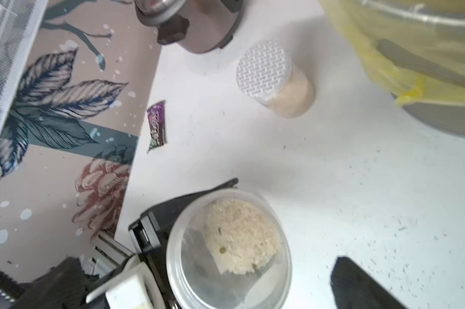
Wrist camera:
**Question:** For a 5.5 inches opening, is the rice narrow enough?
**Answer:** yep

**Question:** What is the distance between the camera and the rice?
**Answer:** about 8.0 inches

